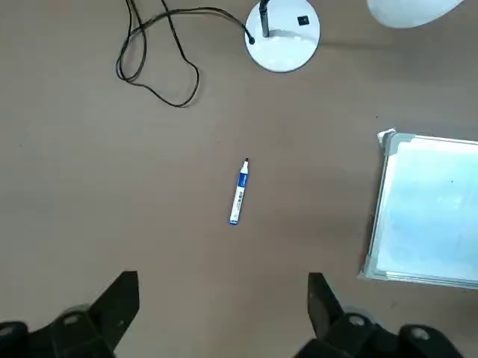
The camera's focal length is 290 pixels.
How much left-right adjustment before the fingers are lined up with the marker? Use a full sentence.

The side-to-side move that centers the gripper on the marker is 0.7 centimeters to the right.

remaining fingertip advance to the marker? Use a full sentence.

The remaining forward travel before the fingers are even with the marker is 42.2 centimeters.

